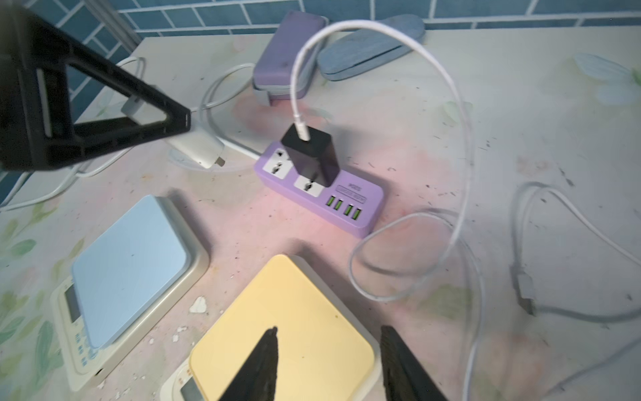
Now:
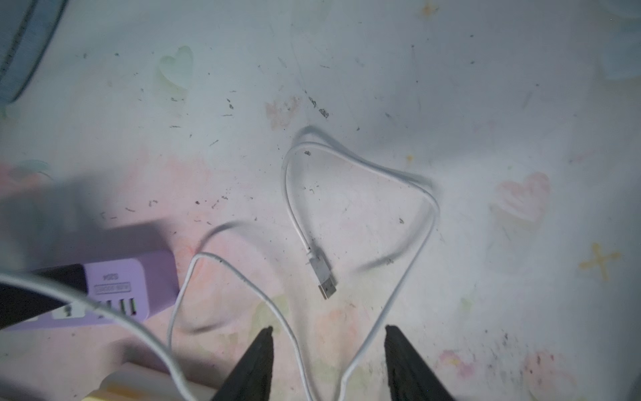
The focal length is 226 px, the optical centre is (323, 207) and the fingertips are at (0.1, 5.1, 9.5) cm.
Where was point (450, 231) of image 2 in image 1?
out of view
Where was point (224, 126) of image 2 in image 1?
[477, 153]
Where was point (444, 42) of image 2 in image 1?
out of view
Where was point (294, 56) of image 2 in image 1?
[556, 140]
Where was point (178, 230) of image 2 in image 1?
[401, 195]
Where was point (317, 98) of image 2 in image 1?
[567, 172]
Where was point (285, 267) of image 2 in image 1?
[485, 269]
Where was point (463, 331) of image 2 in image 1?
out of view
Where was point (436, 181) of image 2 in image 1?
out of view
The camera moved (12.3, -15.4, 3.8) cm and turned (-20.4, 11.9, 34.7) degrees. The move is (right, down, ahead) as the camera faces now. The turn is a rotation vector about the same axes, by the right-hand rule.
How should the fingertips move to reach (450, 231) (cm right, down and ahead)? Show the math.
Match in image 1: out of view, so can't triangulate
Estimated depth ≈ 17.6 cm
Right of the camera ≈ 9.9 cm
Down from the camera ≈ 1.7 cm
Offset = (right, down, depth) - fingertips = (9.9, 1.7, 17.6) - (0.1, 5.1, 9.5) = (9.8, -3.4, 8.1) cm
Between the fingers? no
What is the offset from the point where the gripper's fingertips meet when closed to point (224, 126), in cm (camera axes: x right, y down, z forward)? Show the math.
Match in image 1: (477, 153)
Lens distortion: small
With the camera's turn undone = (477, 153) rotated by (20.4, -11.9, -34.7) degrees = (357, -9)
Disparity in y = -9 - 126 = -135 px
Pixels from centre = -9 - 207 = -216 px
Depth = (focal length · move down - pixels from centre · move ahead) / disparity = (226 · (-15.4) - (-216) · 3.8) / (-135) = (-3480.4 - (-820.8)) / (-135) = -2659.6 / (-135) = 19.7 cm
Right of the camera ≈ -8.7 cm
Down from the camera ≈ -6.6 cm
Offset = (right, down, depth) - fingertips = (-8.7, -6.6, 19.7) - (0.1, 5.1, 9.5) = (-8.8, -11.7, 10.2) cm
Between the fingers? no
